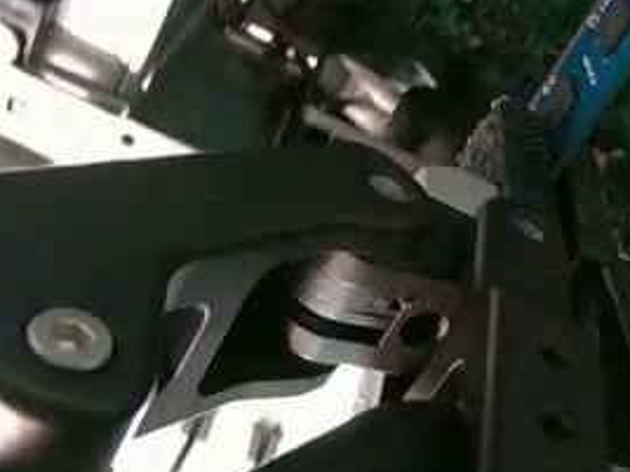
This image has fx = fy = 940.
**Question:** Say the depth of pixel <410, 233>. I need it in cm. Reply in plain English.
**Answer:** From the viewpoint of this photo, pixel <410, 233> is 11.5 cm away.

**Question:** What is the depth value of pixel <175, 322>? I need it in cm. Reply in plain English.
**Answer:** In camera coordinates, pixel <175, 322> has a depth of 9.7 cm.

**Question:** In terms of distance from the camera, by what margin does pixel <567, 71> exceed pixel <104, 212>? I need it in cm. Reply in plain English.
**Answer:** Compared with pixel <104, 212>, pixel <567, 71> is farther from the lens by 6.5 cm.

